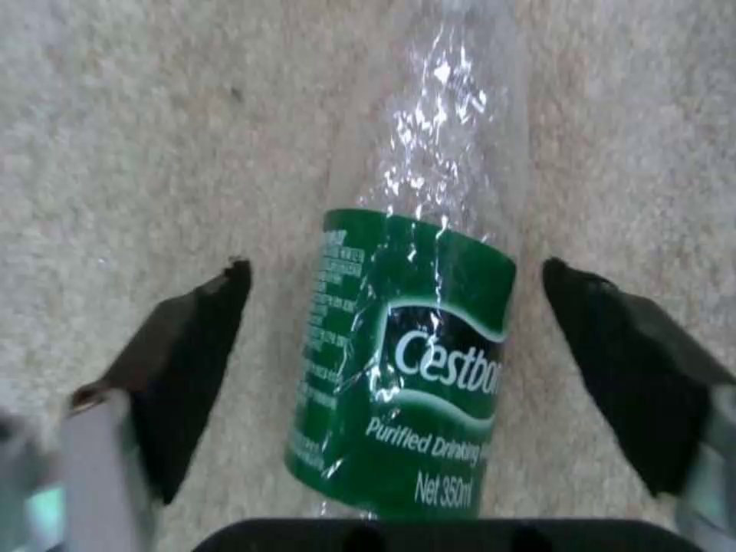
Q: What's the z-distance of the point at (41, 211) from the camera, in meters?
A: 0.163 meters
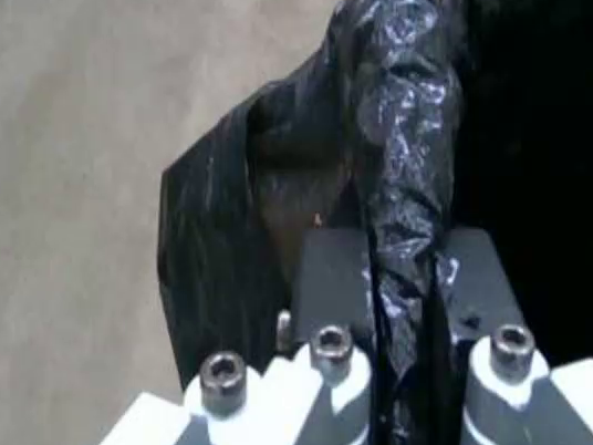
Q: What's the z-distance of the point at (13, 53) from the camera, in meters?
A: 0.784 meters
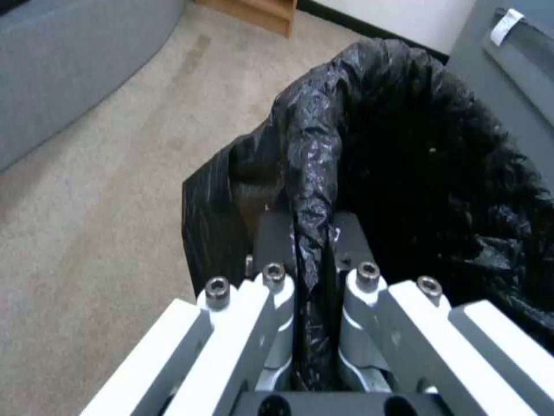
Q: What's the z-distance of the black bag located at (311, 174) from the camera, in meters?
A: 0.099 meters
